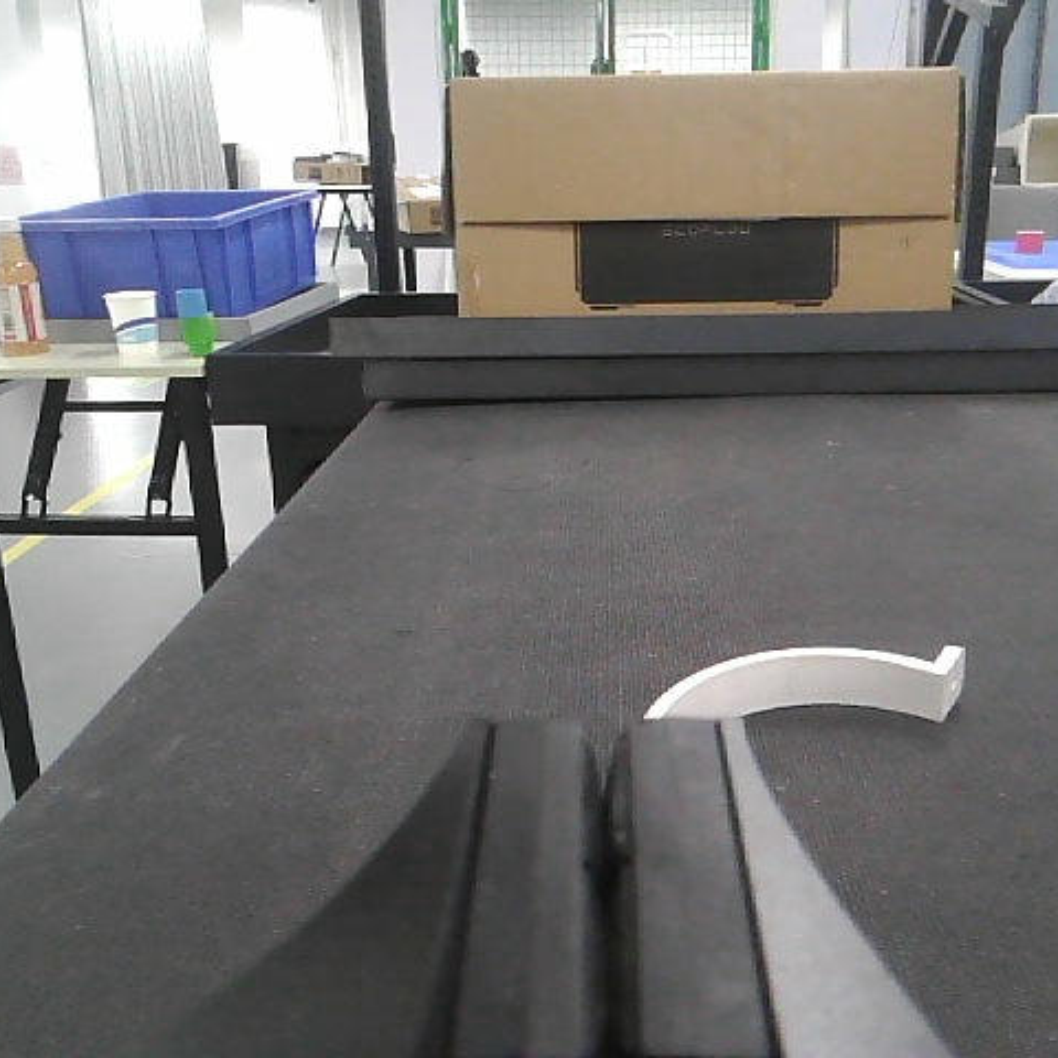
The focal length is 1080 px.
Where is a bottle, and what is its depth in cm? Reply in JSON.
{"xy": [14, 289], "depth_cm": 163.8}
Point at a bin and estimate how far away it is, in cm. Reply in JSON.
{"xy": [179, 245], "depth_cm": 169.5}
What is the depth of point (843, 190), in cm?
101.7
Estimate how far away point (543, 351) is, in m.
1.051
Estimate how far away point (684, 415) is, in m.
0.976
